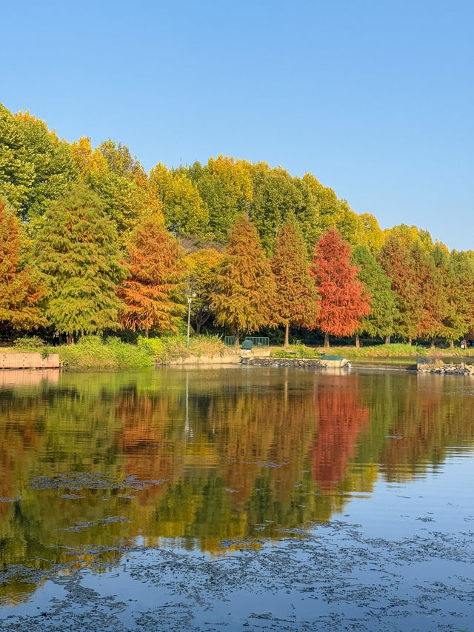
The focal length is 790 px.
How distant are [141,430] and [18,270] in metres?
36.4

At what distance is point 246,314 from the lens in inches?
3034

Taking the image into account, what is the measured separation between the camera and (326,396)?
124ft

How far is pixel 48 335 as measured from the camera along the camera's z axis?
62.3 m

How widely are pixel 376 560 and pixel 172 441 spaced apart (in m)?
11.1

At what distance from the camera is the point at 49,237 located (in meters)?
57.9

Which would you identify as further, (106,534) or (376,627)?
(106,534)

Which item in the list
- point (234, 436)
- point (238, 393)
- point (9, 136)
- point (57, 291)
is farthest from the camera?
point (9, 136)

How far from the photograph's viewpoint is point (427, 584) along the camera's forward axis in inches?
390

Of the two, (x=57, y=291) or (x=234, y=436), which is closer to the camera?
(x=234, y=436)

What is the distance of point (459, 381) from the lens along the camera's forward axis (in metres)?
53.2

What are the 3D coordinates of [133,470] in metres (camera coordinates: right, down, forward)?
(-2.21, 3.31, 16.88)

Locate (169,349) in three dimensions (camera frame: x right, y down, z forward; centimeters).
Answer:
(-546, 272, 6425)

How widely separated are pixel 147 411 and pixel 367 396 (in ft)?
45.9

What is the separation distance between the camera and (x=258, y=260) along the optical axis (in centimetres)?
7825

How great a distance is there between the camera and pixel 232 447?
68.0 feet

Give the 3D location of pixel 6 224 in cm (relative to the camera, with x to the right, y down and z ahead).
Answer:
(-1577, -628, 5391)

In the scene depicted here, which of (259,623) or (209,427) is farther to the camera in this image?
(209,427)

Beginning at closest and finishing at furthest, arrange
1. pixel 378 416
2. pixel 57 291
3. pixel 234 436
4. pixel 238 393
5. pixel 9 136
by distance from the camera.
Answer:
pixel 234 436 → pixel 378 416 → pixel 238 393 → pixel 57 291 → pixel 9 136

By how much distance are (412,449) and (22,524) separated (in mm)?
12259

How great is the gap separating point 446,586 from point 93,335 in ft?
171

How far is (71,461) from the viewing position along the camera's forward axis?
1766 centimetres

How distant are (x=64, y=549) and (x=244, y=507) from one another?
12.4 feet
